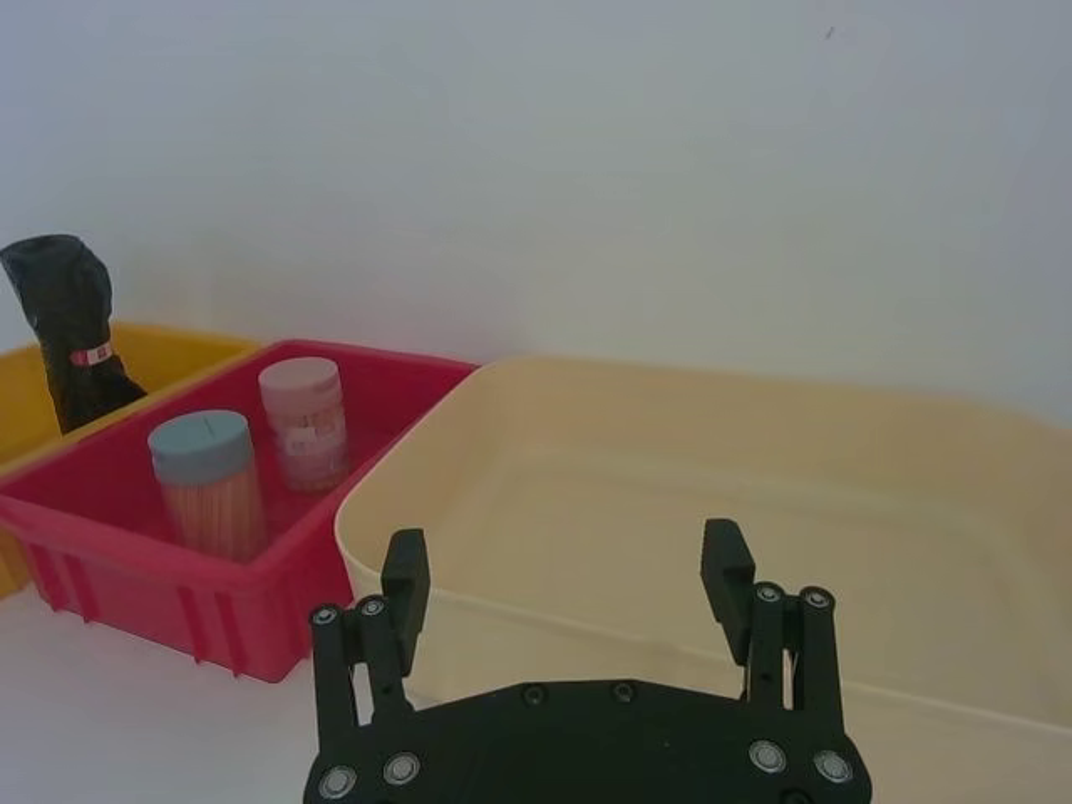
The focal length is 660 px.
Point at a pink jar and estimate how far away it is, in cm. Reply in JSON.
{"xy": [298, 389], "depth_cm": 40.4}
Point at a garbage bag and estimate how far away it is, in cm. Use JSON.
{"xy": [61, 280], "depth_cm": 40.2}
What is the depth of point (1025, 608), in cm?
34.1
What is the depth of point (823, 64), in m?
0.354
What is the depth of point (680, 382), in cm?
44.1
